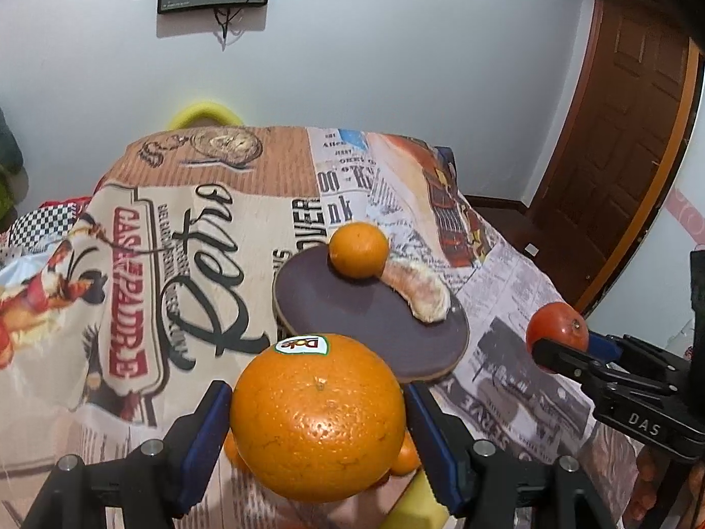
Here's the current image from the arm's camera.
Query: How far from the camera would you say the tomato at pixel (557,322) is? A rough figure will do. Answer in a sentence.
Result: The tomato at pixel (557,322) sits 6 inches from the camera.
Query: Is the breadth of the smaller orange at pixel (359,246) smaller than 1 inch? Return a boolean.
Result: false
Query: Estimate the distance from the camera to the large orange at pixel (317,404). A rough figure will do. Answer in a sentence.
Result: The large orange at pixel (317,404) lies at roughly 4 inches from the camera.
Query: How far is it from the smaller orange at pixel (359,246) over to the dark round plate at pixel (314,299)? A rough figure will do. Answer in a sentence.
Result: The actual distance between the smaller orange at pixel (359,246) and the dark round plate at pixel (314,299) is close to 3 inches.
